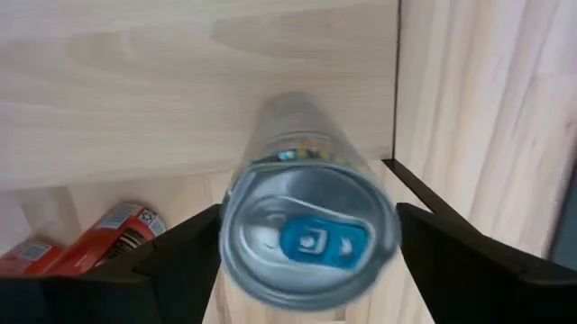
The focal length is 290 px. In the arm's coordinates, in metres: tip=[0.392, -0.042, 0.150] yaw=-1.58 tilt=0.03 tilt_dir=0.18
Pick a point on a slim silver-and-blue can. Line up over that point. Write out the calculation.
Slim silver-and-blue can: pixel (306, 238)
Where the gripper would land: (314, 212)
Error right in the picture ≈ -0.004 m
Error up in the picture ≈ 0.001 m
Picture right, in the arm's axes = (cos(yaw), sin(yaw)) = (cos(-1.58), sin(-1.58)) = (-0.009, -1.000)
Picture up, in the arm's axes = (-sin(yaw), cos(yaw)) = (1.000, -0.009)
Move = error right × picture right + error up × picture up = -0.004 × (-0.009, -1.000) + 0.001 × (1.000, -0.009) = (0.001, 0.004) m
Goal = tip + move = (0.392, -0.042) + (0.001, 0.004) = (0.393, -0.038) m
Distance to move = √(0.001² + 0.004²) = 0.004 m
Lined up to begin with (within 0.02 m)? 0.004 < 0.02, so yes
